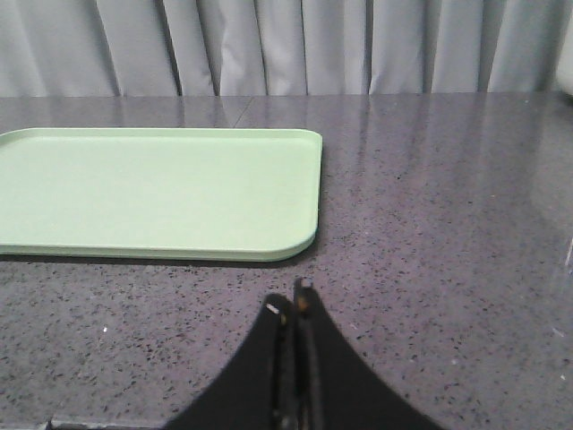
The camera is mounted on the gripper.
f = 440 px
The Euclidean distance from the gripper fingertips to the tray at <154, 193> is 11.7 in.
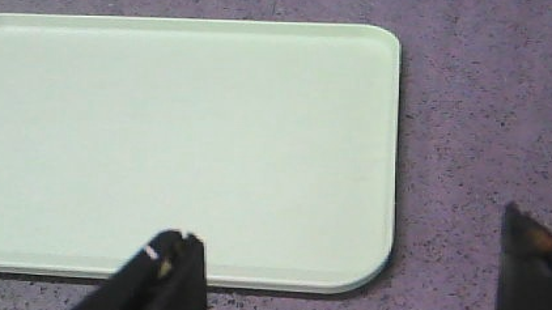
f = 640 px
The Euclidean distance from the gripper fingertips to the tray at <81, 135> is 14.5 in.
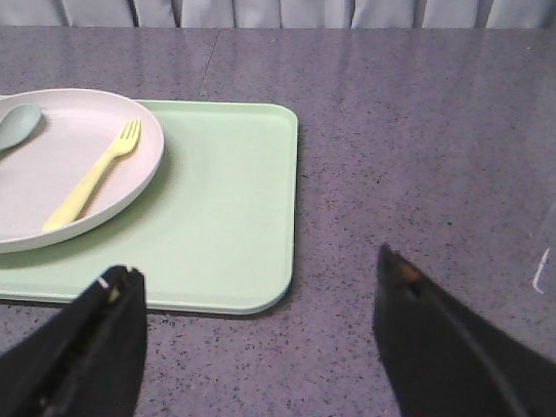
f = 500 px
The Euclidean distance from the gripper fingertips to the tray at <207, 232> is 11.2 in.
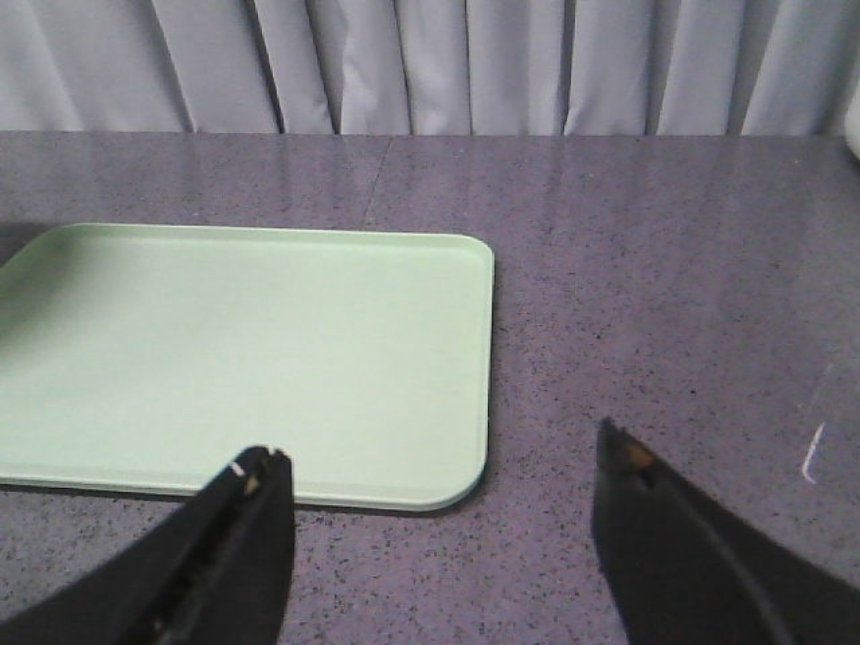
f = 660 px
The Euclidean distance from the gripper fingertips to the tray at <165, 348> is 14.4 in.
